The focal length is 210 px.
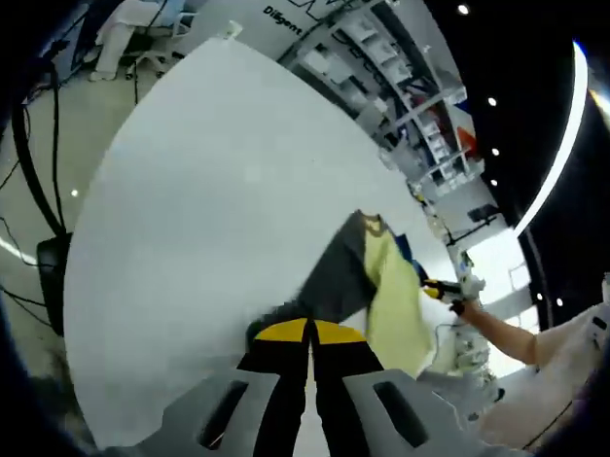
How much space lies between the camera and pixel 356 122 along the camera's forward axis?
2.023 meters

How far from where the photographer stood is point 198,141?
24.0 centimetres

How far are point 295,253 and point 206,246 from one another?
12.2 centimetres

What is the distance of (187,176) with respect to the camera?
0.208 meters

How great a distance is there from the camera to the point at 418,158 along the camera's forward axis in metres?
3.142

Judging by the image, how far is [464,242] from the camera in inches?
177.54

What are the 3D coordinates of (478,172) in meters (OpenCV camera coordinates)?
(4.511, -1.467, 3.840)

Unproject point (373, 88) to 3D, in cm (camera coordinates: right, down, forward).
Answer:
(95.5, -199.4, 234.3)

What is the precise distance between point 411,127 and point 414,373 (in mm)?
3823

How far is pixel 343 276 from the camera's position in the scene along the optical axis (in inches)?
12.93

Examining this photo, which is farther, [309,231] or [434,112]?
[434,112]

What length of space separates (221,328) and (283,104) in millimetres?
538

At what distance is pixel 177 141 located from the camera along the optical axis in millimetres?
213

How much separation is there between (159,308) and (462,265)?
168.08 inches

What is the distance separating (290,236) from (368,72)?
290.3 cm

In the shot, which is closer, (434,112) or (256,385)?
(256,385)

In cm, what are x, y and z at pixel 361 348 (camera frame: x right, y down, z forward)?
(2.5, 5.4, 7.8)

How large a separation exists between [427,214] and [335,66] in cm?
178.1

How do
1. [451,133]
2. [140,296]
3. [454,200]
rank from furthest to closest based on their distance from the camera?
[454,200], [451,133], [140,296]

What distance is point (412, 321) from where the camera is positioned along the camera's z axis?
44.8 cm

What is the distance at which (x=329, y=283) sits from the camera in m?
0.297

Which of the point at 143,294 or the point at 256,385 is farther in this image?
the point at 143,294

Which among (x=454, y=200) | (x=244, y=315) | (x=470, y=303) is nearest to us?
(x=244, y=315)
